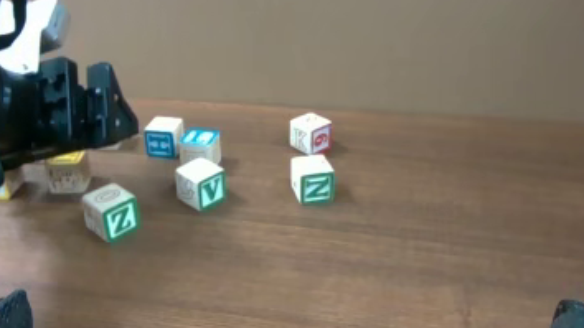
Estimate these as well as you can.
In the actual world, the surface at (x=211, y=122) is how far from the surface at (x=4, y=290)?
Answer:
29.0 cm
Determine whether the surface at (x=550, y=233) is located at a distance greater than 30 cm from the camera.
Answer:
yes
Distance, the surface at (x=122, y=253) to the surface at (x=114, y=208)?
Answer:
3.4 cm
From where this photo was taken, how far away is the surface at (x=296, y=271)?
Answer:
38.9 cm
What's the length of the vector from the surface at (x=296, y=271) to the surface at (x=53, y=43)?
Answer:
25.6 cm
